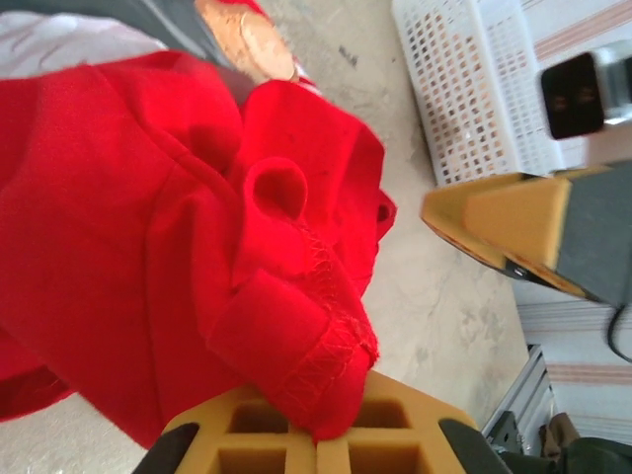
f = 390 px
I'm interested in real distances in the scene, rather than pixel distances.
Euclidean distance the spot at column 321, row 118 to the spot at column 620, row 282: 15.4 cm.
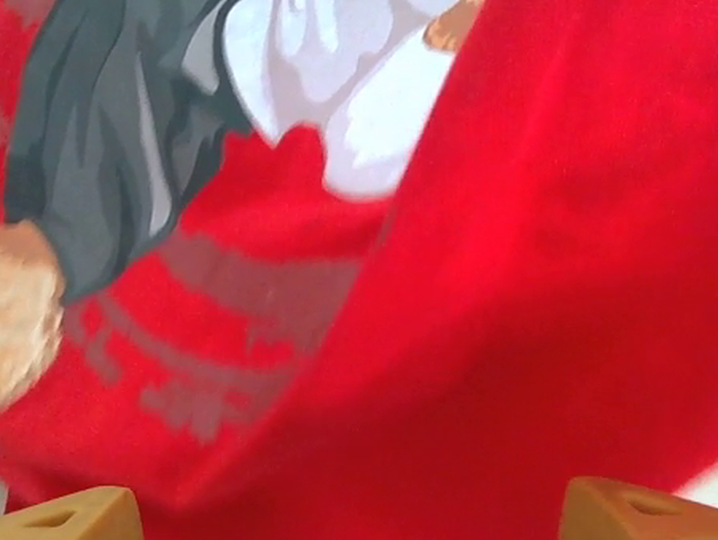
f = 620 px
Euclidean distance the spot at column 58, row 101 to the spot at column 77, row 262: 4.4 cm.
